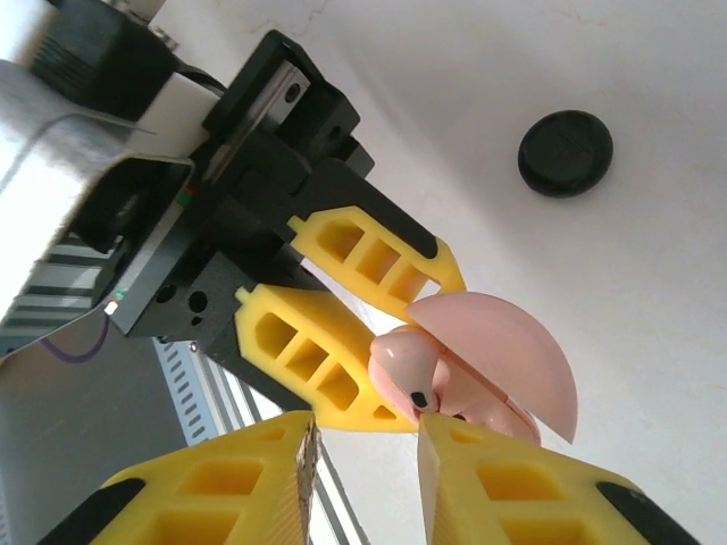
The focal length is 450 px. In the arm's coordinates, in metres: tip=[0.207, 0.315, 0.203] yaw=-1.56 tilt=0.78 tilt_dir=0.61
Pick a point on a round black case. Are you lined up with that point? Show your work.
Round black case: pixel (565, 152)
Spot straight below the gripper: (409, 417)
Offset right in the picture ≈ 0.030 m
Offset up in the picture ≈ 0.122 m
Picture right, in the arm's axes = (cos(yaw), sin(yaw)) = (cos(-1.56), sin(-1.56)) = (0.011, -1.000)
Picture up, in the arm's axes = (-sin(yaw), cos(yaw)) = (1.000, 0.011)
Move = offset right × picture right + offset up × picture up = 0.030 × (0.011, -1.000) + 0.122 × (1.000, 0.011) = (0.122, -0.029) m
New position = tip + move = (0.207, 0.315) + (0.122, -0.029) = (0.329, 0.286) m
Length of the move = √(0.122² + (-0.029)²) = 0.125 m
Lined up (within 0.02 m)? 0.125 ≥ 0.02, so no
